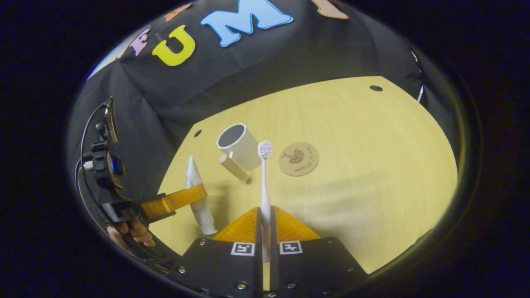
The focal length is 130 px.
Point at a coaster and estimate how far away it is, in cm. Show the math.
Position in the image: (299, 156)
Endpoints: (279, 167), (317, 151)
Span in pixels = sqrt((317 - 279)^2 + (167 - 151)^2) = 41 px
Actual span: about 8.7 cm
Distance from the camera = focal length * actual span / span in pixels = 130 * 8.7 / 41 = 27.6 cm
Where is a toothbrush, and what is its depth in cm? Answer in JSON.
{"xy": [263, 147], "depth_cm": 14.3}
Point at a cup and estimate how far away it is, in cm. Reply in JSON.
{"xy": [242, 142], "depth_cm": 25.2}
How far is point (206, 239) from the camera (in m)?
0.066
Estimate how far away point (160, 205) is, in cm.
13.0
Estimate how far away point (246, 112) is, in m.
0.549
